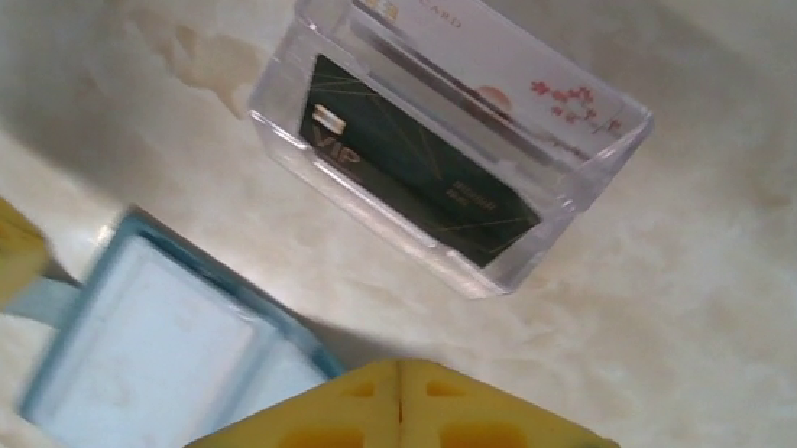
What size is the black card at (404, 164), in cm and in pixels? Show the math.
True size ≈ 8.3 cm
Edges: (308, 96), (513, 242)
Size in pixels = √((513 − 308)² + (242 − 96)²) = 252 px
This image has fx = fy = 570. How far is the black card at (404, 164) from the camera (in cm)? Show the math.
Depth = focal length × true size ÷ size in pixels = 570 × 8.3 ÷ 252 = 18.8 cm
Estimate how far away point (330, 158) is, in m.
0.206
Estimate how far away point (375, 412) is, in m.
0.072
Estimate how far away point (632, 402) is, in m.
0.218
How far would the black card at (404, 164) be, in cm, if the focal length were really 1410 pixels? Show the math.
Depth = focal length × true size ÷ size in pixels = 1410 × 8.3 ÷ 252 = 46.4 cm
